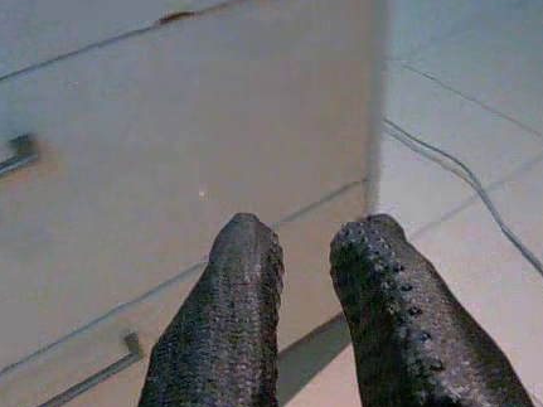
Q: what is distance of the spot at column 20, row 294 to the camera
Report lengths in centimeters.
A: 42.5
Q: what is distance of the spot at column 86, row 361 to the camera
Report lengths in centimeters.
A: 51.8
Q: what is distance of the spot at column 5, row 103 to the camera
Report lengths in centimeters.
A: 33.4
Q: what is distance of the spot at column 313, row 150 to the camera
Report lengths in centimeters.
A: 52.9
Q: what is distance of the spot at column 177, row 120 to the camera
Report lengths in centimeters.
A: 41.6
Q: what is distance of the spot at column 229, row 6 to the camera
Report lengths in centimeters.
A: 38.3
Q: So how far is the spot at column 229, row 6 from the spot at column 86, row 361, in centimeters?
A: 36.8
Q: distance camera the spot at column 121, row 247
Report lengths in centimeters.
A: 45.7
